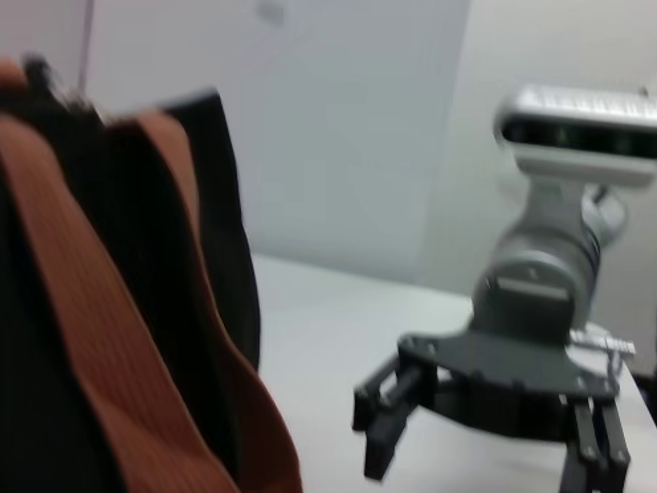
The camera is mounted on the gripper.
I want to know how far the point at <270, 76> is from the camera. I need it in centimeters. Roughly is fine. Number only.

91

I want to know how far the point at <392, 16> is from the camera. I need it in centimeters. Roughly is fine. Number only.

90

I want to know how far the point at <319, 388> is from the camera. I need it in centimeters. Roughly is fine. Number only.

62

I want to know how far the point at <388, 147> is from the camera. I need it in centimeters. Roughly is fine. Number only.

95

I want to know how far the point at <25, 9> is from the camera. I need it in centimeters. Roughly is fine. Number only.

82

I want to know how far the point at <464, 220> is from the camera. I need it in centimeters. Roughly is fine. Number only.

224

